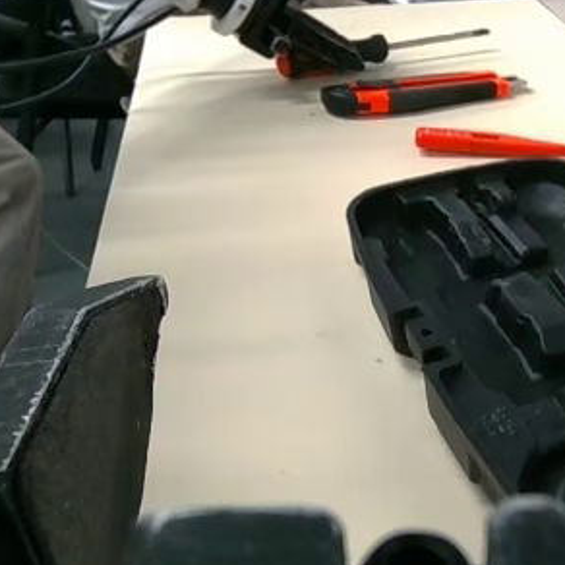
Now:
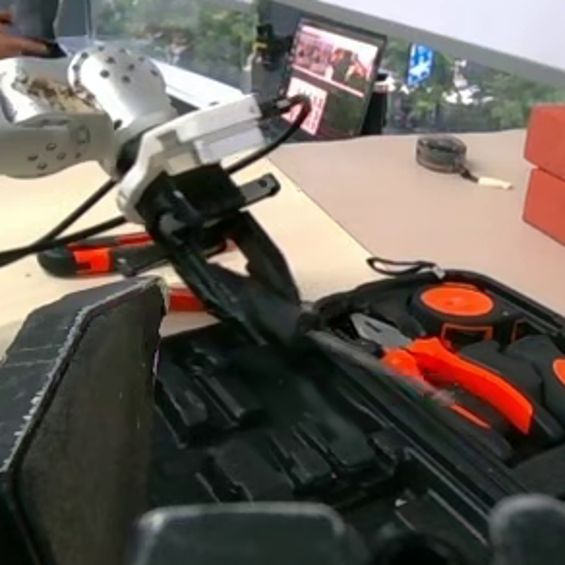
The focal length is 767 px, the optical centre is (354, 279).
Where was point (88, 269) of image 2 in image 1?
[368, 110]
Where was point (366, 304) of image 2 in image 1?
out of view
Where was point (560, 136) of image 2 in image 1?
out of view
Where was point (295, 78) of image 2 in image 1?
out of view
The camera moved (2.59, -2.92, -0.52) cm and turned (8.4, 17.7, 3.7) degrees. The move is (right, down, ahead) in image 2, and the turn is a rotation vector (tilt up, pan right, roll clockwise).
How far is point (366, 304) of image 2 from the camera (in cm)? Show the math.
In image 1: out of view, so can't triangulate
Estimated depth ~ 46.7 cm
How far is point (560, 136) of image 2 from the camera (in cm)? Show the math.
In image 1: out of view, so can't triangulate
Estimated depth ~ 65.6 cm
